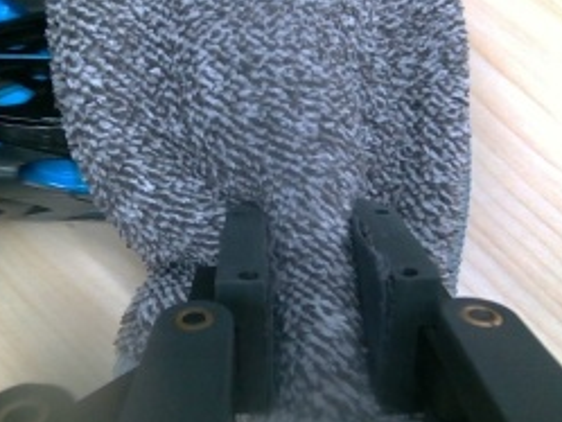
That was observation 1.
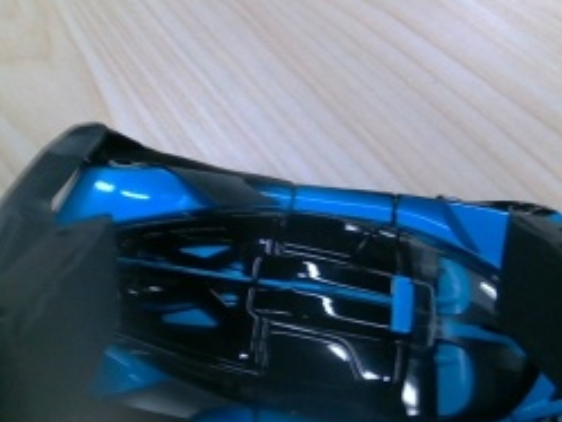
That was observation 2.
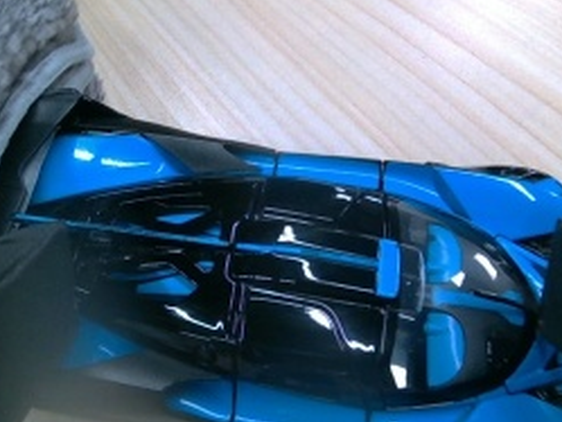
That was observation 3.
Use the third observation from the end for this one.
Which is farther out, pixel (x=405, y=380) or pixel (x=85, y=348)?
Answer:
pixel (x=85, y=348)
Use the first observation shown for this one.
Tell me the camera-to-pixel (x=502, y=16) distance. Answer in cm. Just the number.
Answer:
17.6
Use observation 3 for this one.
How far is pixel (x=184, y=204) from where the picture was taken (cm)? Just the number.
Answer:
10.3
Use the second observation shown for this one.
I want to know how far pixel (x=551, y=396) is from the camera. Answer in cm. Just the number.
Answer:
10.0
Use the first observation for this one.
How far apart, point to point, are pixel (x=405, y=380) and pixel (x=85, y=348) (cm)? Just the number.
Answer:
9.1
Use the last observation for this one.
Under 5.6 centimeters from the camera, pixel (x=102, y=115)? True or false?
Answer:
false
